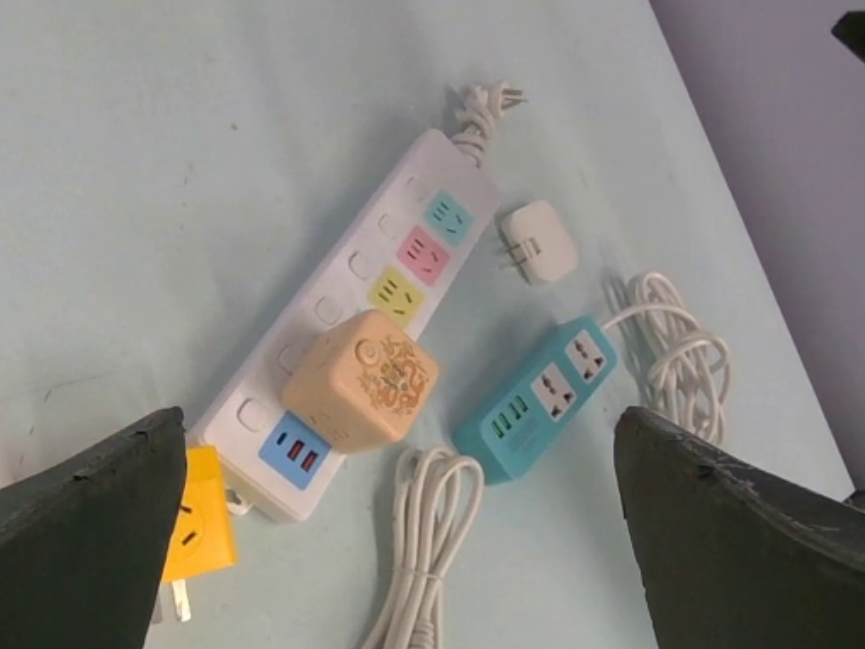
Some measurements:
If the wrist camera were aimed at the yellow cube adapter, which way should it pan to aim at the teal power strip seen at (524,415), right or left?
Right.
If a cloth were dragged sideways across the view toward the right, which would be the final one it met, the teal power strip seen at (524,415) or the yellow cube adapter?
The teal power strip.
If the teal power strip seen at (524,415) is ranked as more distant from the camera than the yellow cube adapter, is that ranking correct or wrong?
Correct.
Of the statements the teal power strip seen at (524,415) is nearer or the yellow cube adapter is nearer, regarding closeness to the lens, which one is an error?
The teal power strip is nearer.
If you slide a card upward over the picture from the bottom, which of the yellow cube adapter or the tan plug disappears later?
The tan plug.
